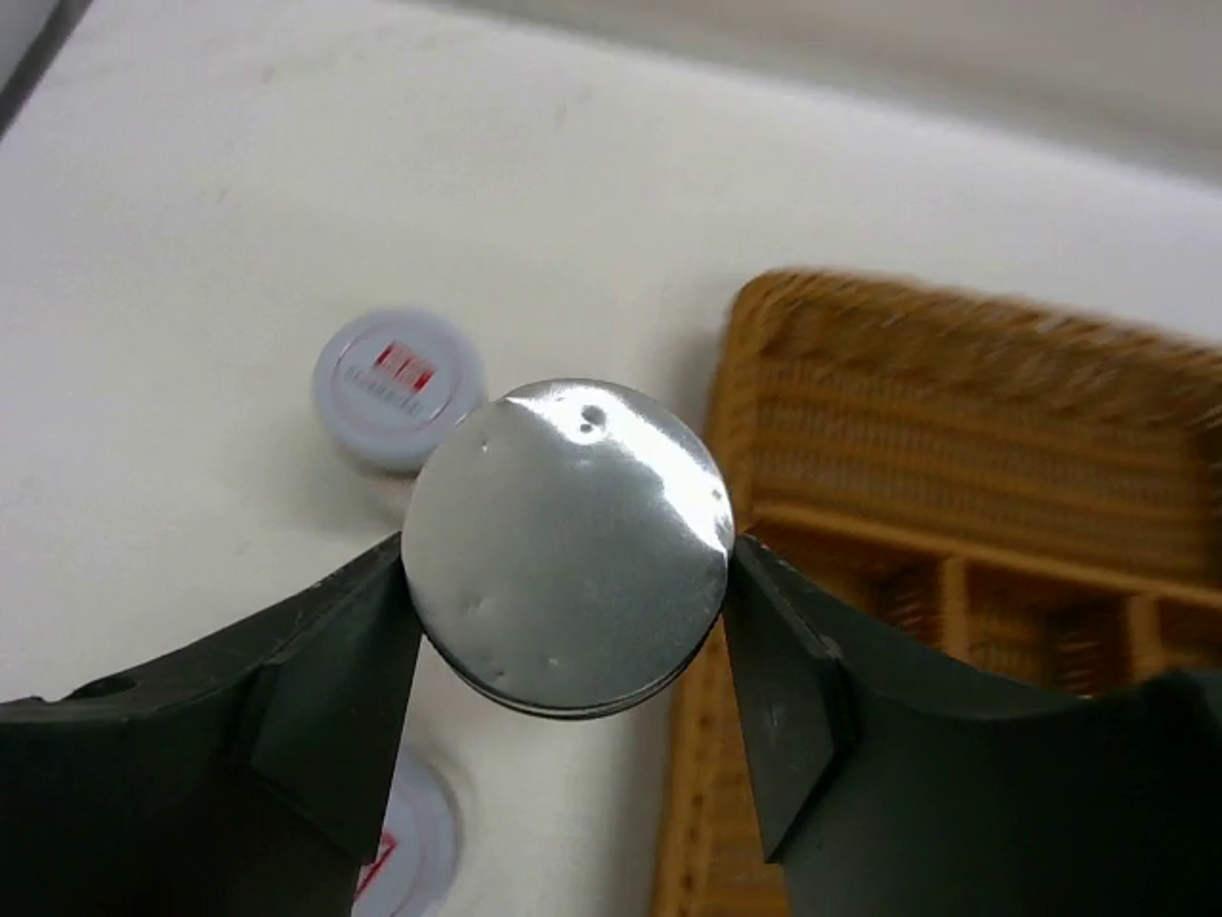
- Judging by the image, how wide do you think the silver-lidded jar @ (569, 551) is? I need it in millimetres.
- about 58 mm
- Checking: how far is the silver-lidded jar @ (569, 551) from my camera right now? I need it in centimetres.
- about 13.0 cm
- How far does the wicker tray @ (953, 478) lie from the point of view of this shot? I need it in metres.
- about 0.379 m
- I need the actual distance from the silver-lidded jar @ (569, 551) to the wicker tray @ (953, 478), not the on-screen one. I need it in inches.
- about 12.2 in
